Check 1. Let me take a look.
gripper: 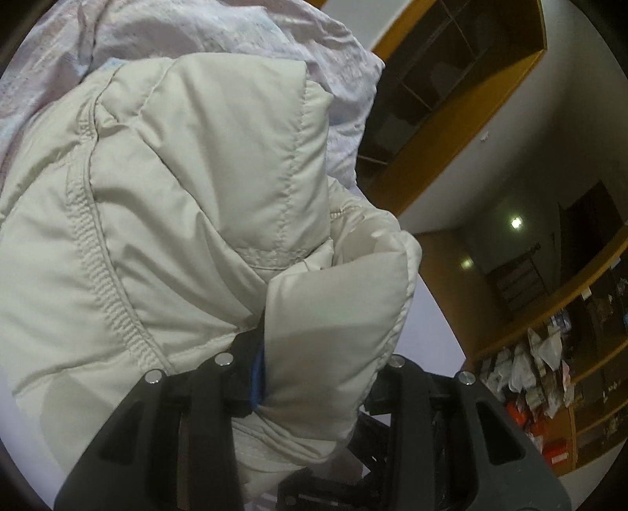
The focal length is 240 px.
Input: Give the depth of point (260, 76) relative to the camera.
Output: 9.5 centimeters
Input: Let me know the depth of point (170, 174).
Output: 10.2 centimeters
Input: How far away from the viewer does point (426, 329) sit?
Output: 38.7 centimeters
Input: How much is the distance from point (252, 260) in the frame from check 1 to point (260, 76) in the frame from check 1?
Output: 9.4 centimeters
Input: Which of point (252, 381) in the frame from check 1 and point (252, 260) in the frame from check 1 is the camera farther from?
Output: Point (252, 260) in the frame from check 1
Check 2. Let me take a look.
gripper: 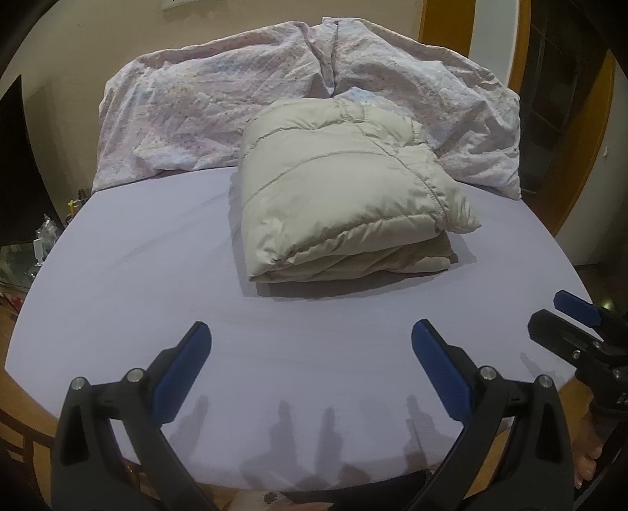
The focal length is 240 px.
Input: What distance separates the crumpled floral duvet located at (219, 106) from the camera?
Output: 38.2 centimeters
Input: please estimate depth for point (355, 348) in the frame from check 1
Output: 6.9 centimeters
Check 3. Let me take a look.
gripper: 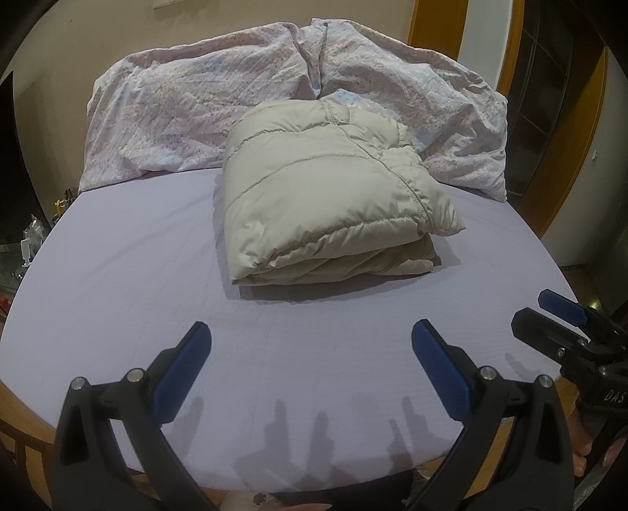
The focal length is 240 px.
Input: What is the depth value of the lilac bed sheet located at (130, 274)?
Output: 22.5 centimeters
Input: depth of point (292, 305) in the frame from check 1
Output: 7.8 centimeters
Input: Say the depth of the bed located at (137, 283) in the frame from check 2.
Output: 22.4 centimeters
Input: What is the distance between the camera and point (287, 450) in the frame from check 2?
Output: 13.2 centimeters
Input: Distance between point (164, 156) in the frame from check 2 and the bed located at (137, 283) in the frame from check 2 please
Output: 31.1 centimeters
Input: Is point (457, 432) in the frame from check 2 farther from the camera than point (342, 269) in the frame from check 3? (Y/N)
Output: N
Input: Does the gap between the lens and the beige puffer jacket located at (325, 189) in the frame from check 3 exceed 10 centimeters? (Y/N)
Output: Y
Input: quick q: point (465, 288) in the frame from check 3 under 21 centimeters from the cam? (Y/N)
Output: N
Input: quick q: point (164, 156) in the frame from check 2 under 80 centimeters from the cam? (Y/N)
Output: Y
